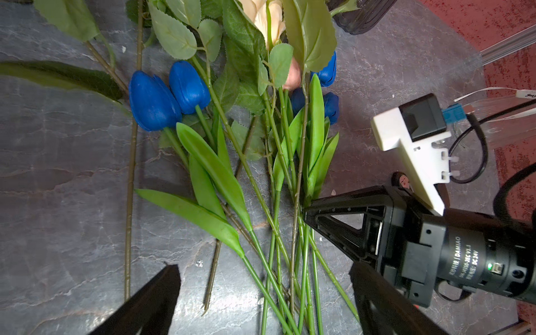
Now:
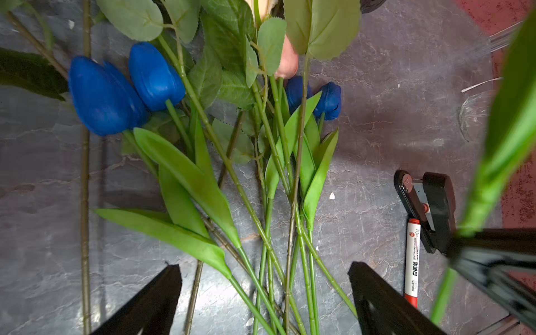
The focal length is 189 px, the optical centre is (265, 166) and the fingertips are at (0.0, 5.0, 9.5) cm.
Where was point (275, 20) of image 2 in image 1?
[284, 45]
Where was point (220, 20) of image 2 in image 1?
[240, 44]
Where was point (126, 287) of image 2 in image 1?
[158, 260]
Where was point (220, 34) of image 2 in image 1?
[239, 54]
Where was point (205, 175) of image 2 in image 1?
[225, 167]
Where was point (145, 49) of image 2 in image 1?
[183, 65]
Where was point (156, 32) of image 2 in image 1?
[192, 53]
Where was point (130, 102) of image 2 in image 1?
[172, 105]
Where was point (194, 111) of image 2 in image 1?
[217, 115]
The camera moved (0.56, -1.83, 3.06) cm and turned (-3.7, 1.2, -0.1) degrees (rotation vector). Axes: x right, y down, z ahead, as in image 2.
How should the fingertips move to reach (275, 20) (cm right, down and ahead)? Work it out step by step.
In image 1: (284, 45)
Lens distortion: small
With the camera's turn undone = (284, 45) rotated by (3.7, -1.2, 0.1) degrees = (281, 27)
Shift in y = 27 - 20 = 7 px, too small to triangulate
Depth ≈ 16.3 cm
Right of the camera ≈ 0.9 cm
Down from the camera ≈ -11.8 cm
From the fingertips = (right, down, depth) - fingertips = (0.9, -11.8, 16.3) - (0.0, 5.0, 9.5) = (0.9, -16.8, 6.8) cm
Between the fingers? no
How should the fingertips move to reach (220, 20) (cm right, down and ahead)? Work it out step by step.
In image 1: (240, 44)
Lens distortion: small
With the camera's turn undone = (240, 44) rotated by (3.7, -1.2, 0.1) degrees = (235, 25)
Shift in x = 235 - 220 = 15 px
Pixels from centre = 235 - 265 = -30 px
Depth = (focal length * move right - pixels from centre * move ahead) / shift = (189 * 0.56 - (-30) * 3.06) / 15 = (105.84 - (-91.8)) / 15 = 197.64 / 15 = 13.2 cm
Right of the camera ≈ -3.2 cm
Down from the camera ≈ -9.6 cm
From the fingertips = (right, down, depth) - fingertips = (-3.2, -9.6, 13.2) - (0.0, 5.0, 9.5) = (-3.2, -14.6, 3.7) cm
Between the fingers? no
